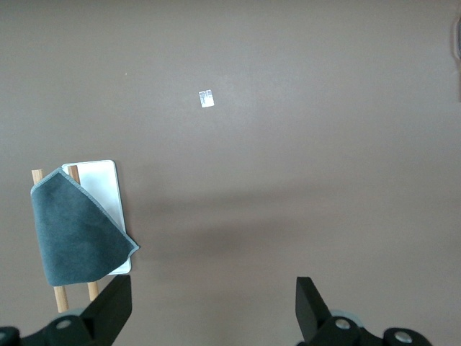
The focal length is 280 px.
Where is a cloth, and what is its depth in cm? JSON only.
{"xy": [83, 245], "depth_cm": 46.9}
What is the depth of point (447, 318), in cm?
61.3
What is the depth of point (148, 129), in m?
0.558
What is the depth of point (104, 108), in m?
0.552
